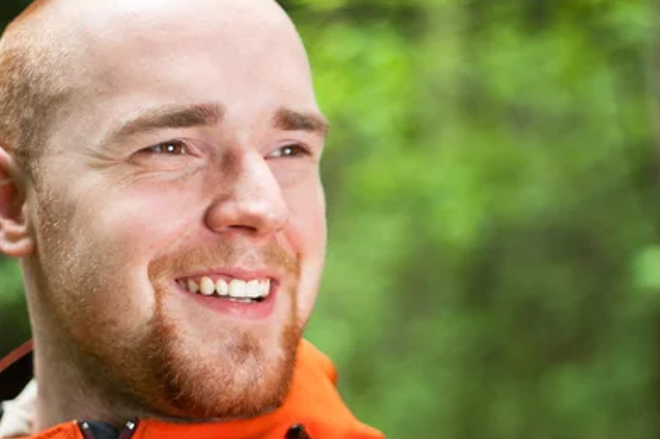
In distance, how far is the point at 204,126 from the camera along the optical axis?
168cm

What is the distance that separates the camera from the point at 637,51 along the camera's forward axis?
6.78 meters

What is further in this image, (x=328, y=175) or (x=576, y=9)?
(x=328, y=175)

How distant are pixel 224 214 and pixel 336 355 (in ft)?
19.8

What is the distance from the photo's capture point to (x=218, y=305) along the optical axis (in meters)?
1.68

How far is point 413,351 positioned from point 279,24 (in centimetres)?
856

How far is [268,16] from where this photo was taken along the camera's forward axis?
1797mm

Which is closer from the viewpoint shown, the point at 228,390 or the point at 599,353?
the point at 228,390

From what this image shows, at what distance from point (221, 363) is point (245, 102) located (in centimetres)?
42

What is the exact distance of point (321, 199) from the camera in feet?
5.99

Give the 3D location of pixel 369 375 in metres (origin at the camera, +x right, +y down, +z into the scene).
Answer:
(0.37, 1.49, 9.80)

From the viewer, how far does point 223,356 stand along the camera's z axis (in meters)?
1.66

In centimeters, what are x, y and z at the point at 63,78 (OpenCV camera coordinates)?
(-45, -24, 176)

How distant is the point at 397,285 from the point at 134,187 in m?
8.67

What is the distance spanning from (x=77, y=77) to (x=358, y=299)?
778 centimetres

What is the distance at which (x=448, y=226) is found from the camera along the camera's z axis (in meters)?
7.87

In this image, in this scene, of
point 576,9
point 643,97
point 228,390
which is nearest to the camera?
point 228,390

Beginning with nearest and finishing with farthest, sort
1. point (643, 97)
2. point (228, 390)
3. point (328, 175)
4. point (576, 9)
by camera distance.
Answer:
1. point (228, 390)
2. point (576, 9)
3. point (643, 97)
4. point (328, 175)

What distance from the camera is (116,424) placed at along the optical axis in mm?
1776

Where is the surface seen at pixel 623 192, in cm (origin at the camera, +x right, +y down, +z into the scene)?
(276, -26, 958)

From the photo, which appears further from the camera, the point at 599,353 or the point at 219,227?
the point at 599,353

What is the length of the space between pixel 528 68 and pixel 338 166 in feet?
5.91

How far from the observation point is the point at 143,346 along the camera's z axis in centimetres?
167
